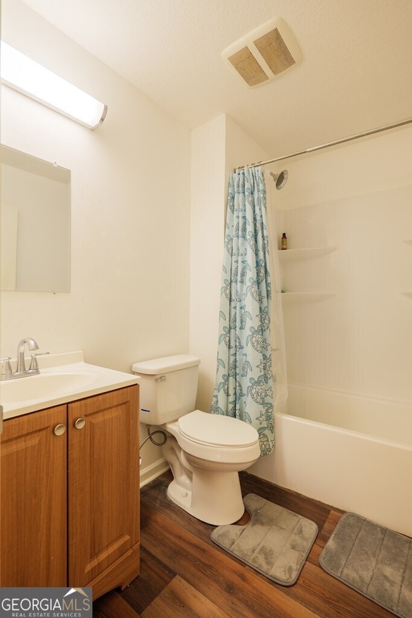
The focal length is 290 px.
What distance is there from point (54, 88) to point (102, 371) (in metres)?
1.29

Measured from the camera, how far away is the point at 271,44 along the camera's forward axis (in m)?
1.48

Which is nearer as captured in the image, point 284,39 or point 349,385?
point 284,39

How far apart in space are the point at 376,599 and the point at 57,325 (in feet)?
5.68

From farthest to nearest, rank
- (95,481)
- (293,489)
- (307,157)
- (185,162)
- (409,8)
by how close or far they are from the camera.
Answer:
(307,157), (185,162), (293,489), (409,8), (95,481)

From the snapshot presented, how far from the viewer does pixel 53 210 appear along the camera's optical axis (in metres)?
1.38

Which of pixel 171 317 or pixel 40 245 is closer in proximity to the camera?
pixel 40 245

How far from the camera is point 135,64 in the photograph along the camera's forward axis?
1607 mm

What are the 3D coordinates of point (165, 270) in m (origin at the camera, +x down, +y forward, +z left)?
(-0.26, 1.97, 0.27)

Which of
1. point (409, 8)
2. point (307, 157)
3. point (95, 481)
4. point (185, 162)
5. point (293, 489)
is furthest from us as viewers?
point (307, 157)

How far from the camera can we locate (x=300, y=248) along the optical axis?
267 centimetres

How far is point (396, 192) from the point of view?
2.20 metres

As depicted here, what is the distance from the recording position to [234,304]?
191 centimetres

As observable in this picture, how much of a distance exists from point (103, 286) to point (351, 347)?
1.94 metres

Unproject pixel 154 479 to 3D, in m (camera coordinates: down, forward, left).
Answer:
(1.08, 1.86, 0.33)

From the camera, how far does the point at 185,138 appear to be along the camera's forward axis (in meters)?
2.12

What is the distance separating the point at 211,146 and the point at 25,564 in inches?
90.7

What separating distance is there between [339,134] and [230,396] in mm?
2108

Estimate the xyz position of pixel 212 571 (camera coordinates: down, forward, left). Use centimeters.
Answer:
(111, 125, -3)

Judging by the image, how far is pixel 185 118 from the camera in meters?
2.04

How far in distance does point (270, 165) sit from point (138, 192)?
1409 mm

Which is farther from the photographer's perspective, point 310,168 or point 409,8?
point 310,168

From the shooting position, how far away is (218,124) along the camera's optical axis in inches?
79.7
